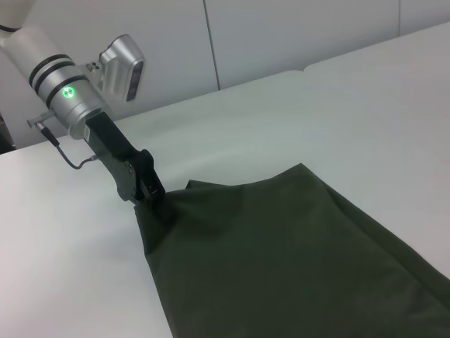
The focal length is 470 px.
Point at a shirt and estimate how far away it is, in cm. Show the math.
Position in the image: (288, 261)
Edges: (145, 255), (420, 255)
Size in pixels = 420 - 145 = 275 px
Actual size ≈ 28.1 cm
Distance from the camera = focal length · actual size / size in pixels = 470 · 28.1 / 275 = 48.0 cm
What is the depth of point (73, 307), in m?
0.485
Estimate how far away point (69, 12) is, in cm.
80.7
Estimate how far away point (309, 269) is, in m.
0.460
